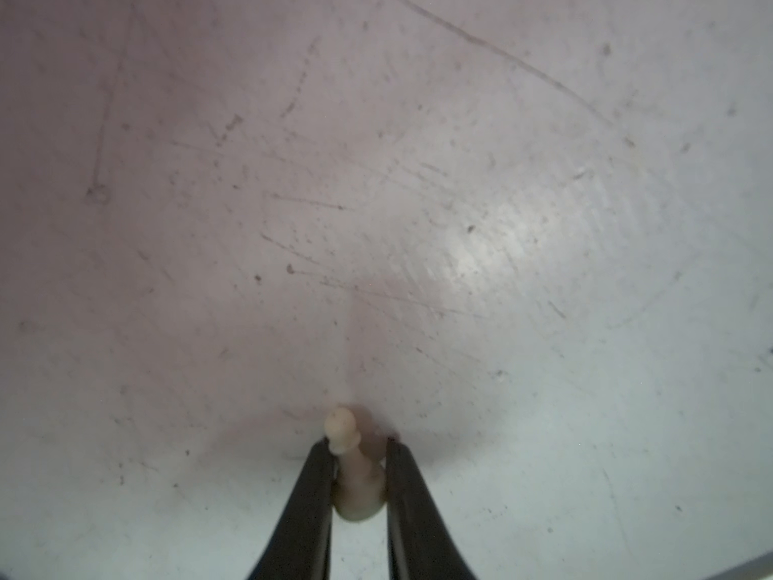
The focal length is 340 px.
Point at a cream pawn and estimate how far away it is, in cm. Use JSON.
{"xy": [356, 481], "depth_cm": 9.0}
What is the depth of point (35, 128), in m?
0.07
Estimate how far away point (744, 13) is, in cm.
6.5
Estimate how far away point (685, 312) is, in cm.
8.4
